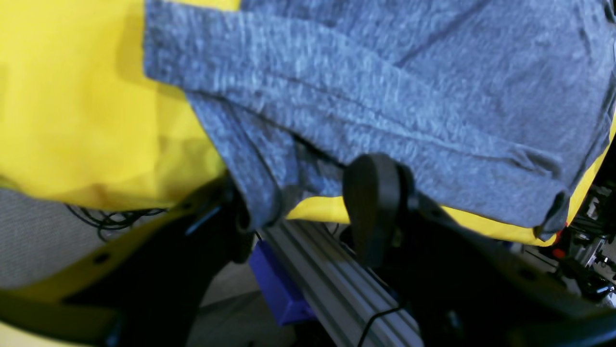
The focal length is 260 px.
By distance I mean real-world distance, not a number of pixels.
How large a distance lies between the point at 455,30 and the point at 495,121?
0.392 feet

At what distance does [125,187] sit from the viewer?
3.98 inches

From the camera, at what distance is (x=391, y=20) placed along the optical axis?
124 millimetres

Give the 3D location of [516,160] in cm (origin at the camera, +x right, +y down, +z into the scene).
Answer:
(22.3, -1.7, 28.4)

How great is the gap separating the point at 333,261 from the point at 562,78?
308 mm

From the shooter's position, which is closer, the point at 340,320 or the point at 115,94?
the point at 115,94

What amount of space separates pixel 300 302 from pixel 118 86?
12.23 inches

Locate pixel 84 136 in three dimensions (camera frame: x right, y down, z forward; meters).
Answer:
(-0.078, -0.014, 0.089)

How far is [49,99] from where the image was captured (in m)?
0.08

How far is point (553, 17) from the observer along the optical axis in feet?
0.65

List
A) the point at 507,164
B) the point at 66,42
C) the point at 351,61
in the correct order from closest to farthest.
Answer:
the point at 66,42 < the point at 351,61 < the point at 507,164

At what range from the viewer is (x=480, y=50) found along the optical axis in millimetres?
171

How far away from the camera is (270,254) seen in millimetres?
388

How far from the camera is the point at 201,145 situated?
0.11 metres

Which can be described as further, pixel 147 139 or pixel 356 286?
pixel 356 286

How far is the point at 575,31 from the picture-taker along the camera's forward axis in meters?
0.22

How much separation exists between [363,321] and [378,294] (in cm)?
4.1

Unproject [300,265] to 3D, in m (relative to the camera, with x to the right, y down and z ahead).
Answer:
(-0.017, 0.115, 0.337)

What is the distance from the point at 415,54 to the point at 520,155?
0.23m

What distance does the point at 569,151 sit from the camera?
362 millimetres

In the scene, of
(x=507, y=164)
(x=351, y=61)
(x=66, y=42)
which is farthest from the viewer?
(x=507, y=164)

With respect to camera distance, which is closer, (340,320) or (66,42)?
(66,42)

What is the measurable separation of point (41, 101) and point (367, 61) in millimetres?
122
